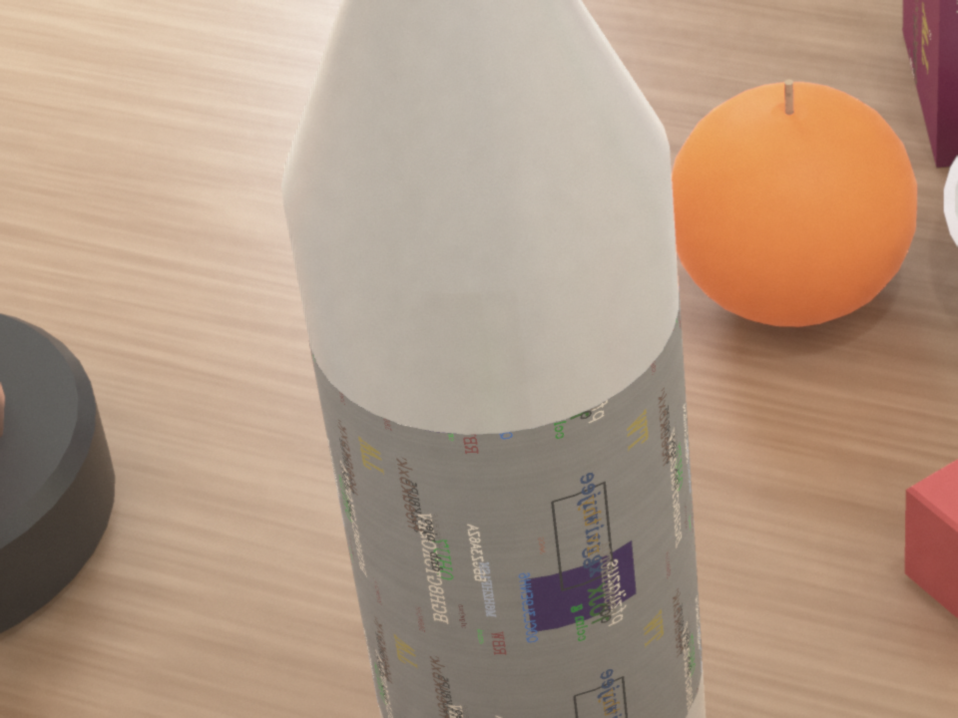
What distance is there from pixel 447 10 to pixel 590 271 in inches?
2.24

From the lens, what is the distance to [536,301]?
481 mm

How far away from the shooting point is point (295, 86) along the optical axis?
0.85 m

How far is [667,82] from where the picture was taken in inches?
32.87

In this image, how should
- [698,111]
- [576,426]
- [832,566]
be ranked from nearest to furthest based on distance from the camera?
1. [576,426]
2. [832,566]
3. [698,111]

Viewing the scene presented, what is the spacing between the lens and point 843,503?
2.253 ft

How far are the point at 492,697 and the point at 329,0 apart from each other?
39.3 centimetres

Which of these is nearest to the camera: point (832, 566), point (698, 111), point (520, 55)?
point (520, 55)

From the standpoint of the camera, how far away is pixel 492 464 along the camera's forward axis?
1.660 ft

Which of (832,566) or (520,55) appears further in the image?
(832,566)

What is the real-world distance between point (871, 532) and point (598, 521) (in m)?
0.17

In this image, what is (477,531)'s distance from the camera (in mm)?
519

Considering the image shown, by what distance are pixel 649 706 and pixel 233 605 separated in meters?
0.15

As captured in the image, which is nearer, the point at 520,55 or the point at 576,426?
the point at 520,55

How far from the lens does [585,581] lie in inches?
20.95

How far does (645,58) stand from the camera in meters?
0.85

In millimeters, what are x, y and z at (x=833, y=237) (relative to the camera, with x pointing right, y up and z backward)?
(95, 33, -698)

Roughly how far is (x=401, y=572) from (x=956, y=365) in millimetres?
241

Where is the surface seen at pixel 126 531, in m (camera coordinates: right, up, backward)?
(-0.096, -0.047, -0.706)

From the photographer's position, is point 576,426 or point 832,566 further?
point 832,566

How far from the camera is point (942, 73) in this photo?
2.506ft

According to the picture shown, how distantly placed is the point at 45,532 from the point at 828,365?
0.727 feet

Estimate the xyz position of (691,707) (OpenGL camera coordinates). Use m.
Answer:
(0.048, -0.079, -0.588)
